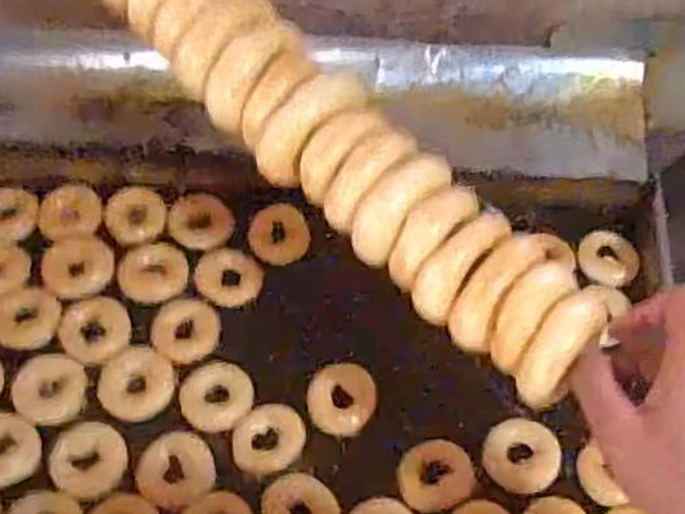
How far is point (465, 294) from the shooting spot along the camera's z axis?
475 mm

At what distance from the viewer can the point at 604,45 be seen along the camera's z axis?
0.933 m

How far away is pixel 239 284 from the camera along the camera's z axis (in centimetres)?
94.4

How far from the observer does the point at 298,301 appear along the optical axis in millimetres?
921

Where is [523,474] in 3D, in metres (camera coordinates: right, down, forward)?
(0.187, 0.225, 0.812)

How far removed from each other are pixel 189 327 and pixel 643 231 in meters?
0.527

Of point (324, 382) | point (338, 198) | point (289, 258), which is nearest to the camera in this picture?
point (338, 198)

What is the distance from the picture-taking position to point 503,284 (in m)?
0.462

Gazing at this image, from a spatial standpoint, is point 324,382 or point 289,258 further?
point 289,258

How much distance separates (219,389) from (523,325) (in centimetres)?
49.0

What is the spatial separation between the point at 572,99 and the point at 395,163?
0.513m

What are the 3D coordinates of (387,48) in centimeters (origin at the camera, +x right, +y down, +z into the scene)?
(5.4, -24.0, 95.0)

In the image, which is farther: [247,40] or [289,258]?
[289,258]

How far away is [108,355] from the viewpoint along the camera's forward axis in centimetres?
90.4

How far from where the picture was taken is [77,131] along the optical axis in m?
1.005

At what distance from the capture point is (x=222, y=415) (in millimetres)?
859

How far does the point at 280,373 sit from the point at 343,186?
16.84 inches

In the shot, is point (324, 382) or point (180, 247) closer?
point (324, 382)

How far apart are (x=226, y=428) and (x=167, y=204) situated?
295 mm

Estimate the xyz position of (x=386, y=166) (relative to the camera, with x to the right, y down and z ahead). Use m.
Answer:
(0.027, -0.054, 0.491)

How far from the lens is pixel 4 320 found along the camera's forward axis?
3.079 feet

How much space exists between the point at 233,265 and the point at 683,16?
588 mm

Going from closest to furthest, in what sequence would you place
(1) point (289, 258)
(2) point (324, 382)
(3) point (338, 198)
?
(3) point (338, 198)
(2) point (324, 382)
(1) point (289, 258)
